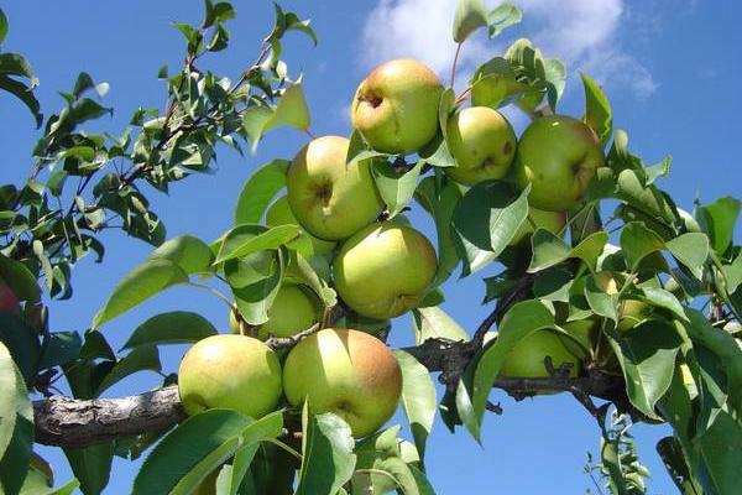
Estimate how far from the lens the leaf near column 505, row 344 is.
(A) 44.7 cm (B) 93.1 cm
B
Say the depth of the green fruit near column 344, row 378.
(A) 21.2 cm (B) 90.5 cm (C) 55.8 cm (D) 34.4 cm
B
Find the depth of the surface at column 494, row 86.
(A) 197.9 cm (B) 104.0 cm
B
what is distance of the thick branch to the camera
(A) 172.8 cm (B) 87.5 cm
B
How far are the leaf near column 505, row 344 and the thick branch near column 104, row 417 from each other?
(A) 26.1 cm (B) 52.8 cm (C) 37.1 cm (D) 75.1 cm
A
